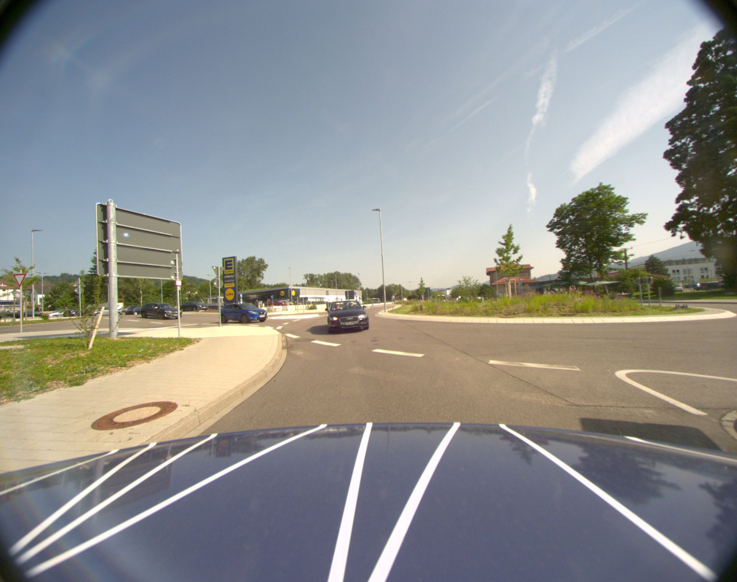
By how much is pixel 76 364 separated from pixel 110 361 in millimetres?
572

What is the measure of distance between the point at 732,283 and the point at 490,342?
41083mm

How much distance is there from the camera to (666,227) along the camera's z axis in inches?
1222

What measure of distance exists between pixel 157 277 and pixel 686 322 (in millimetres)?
22482

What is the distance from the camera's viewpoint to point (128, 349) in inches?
313

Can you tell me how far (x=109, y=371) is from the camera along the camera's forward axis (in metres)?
5.45

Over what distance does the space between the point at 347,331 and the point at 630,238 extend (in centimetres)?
4697

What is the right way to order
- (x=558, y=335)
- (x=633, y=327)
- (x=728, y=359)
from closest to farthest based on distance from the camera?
(x=728, y=359) < (x=558, y=335) < (x=633, y=327)

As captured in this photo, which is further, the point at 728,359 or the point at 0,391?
the point at 728,359

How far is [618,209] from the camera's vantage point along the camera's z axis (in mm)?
36141

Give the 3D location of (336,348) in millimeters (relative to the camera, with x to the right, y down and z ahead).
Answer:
(-1088, 1786, 8445)

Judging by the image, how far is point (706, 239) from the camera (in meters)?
27.6

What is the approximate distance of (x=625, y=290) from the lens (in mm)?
36459

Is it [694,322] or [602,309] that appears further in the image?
[602,309]

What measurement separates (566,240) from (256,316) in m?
44.3

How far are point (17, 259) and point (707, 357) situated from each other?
37476 mm

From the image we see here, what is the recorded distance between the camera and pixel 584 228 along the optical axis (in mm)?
37288

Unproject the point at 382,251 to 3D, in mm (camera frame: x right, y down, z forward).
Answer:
(1003, -3273, 19941)

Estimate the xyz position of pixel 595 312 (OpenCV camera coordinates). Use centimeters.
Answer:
(1183, 99, 1356)

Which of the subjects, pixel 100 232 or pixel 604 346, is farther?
pixel 100 232

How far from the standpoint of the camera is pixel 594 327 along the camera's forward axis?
991 centimetres

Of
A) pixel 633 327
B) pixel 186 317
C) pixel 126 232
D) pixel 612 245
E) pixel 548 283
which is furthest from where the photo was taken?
pixel 548 283

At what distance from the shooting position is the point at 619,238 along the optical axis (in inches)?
1409
